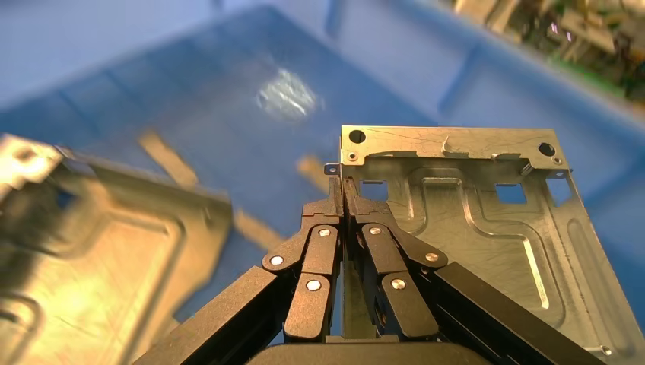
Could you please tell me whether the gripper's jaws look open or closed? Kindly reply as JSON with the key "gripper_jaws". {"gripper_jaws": "closed"}
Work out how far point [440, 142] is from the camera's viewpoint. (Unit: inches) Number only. 6.8
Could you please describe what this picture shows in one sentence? The picture shows a dark jointed gripper reaching into a blue container that holds shiny stamped metal pieces, with a blurry, cluttered background at the upper right.
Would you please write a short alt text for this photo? A black gripper at the edge of a stamped metal panel in a blue bin, with another metal part blurred on the left.
